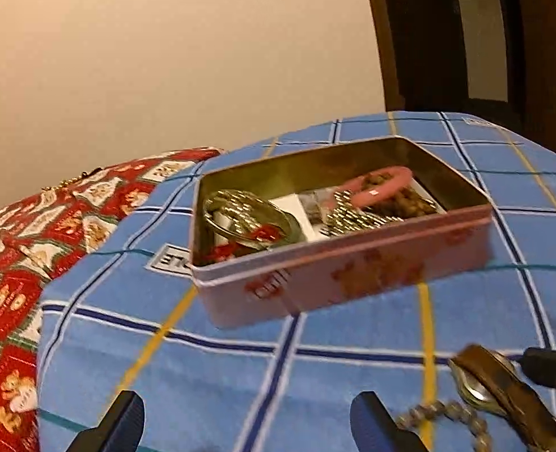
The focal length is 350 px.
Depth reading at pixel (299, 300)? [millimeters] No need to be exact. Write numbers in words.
two hundred two millimetres
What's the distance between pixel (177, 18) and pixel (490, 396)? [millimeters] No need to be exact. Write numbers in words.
one thousand five hundred ten millimetres
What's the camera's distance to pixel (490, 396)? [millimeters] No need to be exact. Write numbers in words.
one hundred twenty-seven millimetres
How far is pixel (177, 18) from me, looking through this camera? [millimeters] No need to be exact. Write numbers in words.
one thousand two hundred four millimetres
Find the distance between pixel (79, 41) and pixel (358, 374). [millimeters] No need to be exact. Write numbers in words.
one thousand seven hundred one millimetres
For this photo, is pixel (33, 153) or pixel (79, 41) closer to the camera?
pixel (79, 41)
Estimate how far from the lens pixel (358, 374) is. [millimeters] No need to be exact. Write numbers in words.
one hundred sixty-one millimetres
